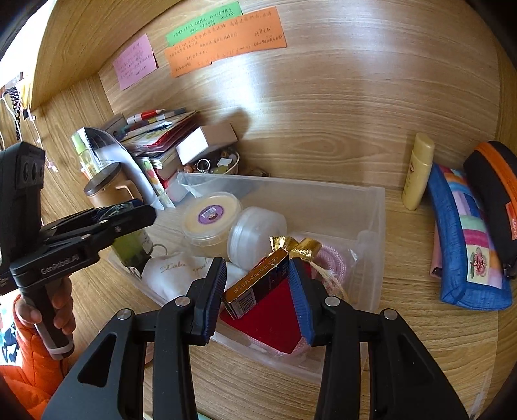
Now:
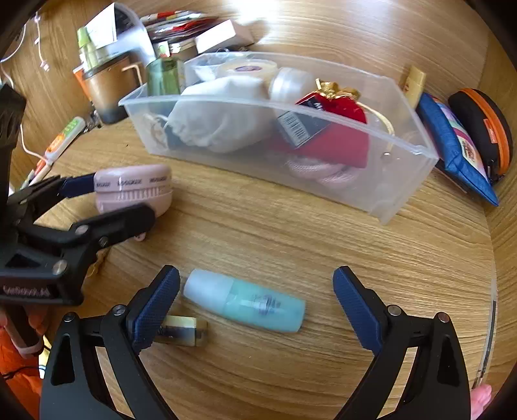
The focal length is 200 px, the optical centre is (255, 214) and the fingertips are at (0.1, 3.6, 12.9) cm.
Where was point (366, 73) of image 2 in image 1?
[345, 188]
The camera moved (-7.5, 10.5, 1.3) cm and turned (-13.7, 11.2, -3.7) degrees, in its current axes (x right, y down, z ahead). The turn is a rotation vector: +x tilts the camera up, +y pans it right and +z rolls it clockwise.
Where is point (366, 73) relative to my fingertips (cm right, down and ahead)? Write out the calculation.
In image 1: (345, 188)
Lens distortion: too large to triangulate
Estimated depth ≈ 16.3 cm
Right of the camera ≈ 13.1 cm
Down from the camera ≈ -16.6 cm
From the fingertips = (right, down, depth) - fingertips = (13.1, -16.6, 16.3) - (0.1, 3.6, 12.9) = (13.0, -20.2, 3.4) cm
Would closing now pinch that exact spot? no
